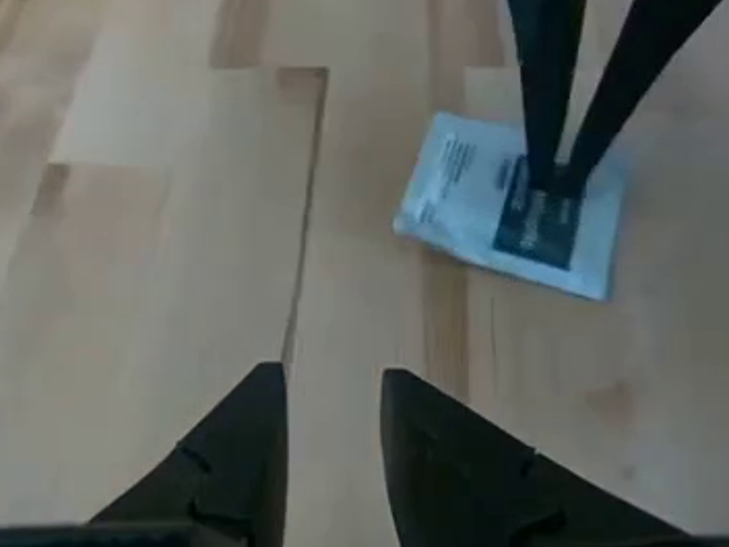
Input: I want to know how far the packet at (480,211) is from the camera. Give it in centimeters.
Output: 19.1 centimeters
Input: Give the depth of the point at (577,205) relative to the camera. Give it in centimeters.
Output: 19.2 centimeters
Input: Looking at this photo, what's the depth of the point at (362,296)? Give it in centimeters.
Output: 17.8 centimeters
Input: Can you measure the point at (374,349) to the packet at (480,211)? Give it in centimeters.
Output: 5.1 centimeters
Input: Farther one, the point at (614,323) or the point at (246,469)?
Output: the point at (614,323)
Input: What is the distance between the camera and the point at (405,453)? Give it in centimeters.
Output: 9.1 centimeters
